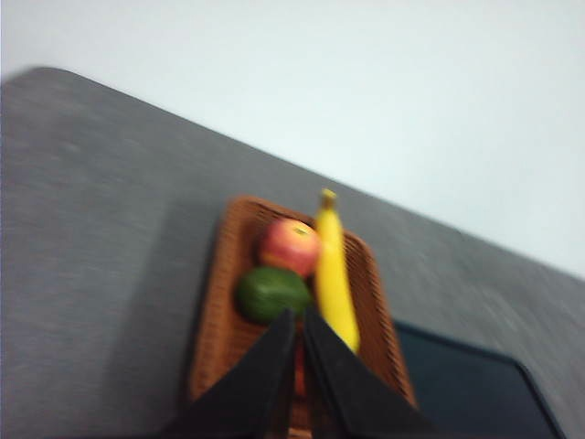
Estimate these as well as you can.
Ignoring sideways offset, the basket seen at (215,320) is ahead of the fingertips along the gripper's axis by 0.183 m.
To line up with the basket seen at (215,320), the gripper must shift left.
